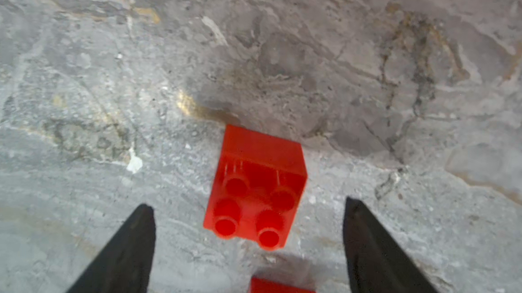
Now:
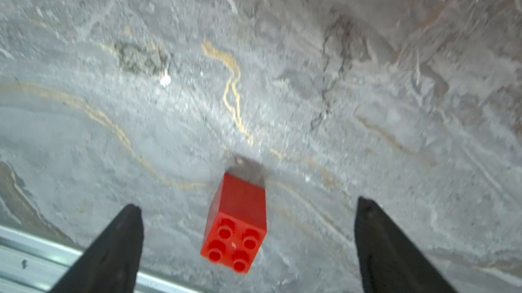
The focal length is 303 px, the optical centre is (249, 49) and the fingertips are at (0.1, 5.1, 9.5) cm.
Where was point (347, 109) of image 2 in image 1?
[434, 161]
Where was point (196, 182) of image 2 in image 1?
out of view
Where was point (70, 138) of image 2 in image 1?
[19, 262]
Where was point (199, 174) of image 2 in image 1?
[214, 284]
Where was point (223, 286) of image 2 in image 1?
out of view
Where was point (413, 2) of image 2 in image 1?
out of view
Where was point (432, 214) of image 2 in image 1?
out of view
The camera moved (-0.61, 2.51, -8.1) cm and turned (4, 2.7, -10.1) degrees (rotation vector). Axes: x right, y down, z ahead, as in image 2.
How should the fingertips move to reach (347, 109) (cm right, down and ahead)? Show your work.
Same point in image 1: (434, 161)
Lens distortion: small
With the camera's turn undone = (434, 161) rotated by (-4, -2.7, 10.1) degrees = (396, 212)
Parallax in y = 212 - 109 = 103 px
Pixels from centre = 212 - 49 = 163 px
Depth = (focal length * move down - pixels from centre * move ahead) / parallax = (303 * 2.51 - 163 * (-8.1)) / 103 = (760.53 - (-1320.3)) / 103 = 2080.83 / 103 = 20.2 cm
Right of the camera ≈ 6.5 cm
Down from the camera ≈ 3.7 cm
From the fingertips = (right, down, depth) - fingertips = (6.5, 3.7, 20.2) - (0.1, 5.1, 9.5) = (6.4, -1.4, 10.7) cm
Between the fingers? no
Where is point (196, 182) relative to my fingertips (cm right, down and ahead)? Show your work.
Same point in image 1: out of view, so can't triangulate
Estimated depth ≈ 21.6 cm
Right of the camera ≈ -3.8 cm
Down from the camera ≈ 8.9 cm
From the fingertips = (right, down, depth) - fingertips = (-3.8, 8.9, 21.6) - (0.1, 5.1, 9.5) = (-3.9, 3.8, 12.1) cm
Between the fingers? no
